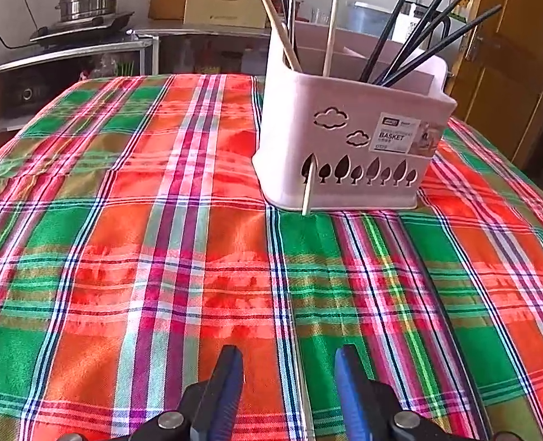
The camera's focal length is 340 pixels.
the plaid tablecloth at column 73, row 294 ↔ the surface at column 466, row 244 distance:
30.8 cm.
the cutout at column 325, row 173 behind the thin metal chopstick at column 304, row 378 (depth):
10.9 cm.
further back: the plaid tablecloth at column 73, row 294 or the surface at column 12, row 181:
The surface at column 12, row 181.
d(the thin metal chopstick at column 304, row 378, the cutout at column 325, row 173):
16.3 cm.
depth of the pink utensil basket at column 352, row 138:
25.0 cm.
Euclidean distance the pink utensil basket at column 352, row 138 to the surface at column 339, row 106:
3.0 cm.
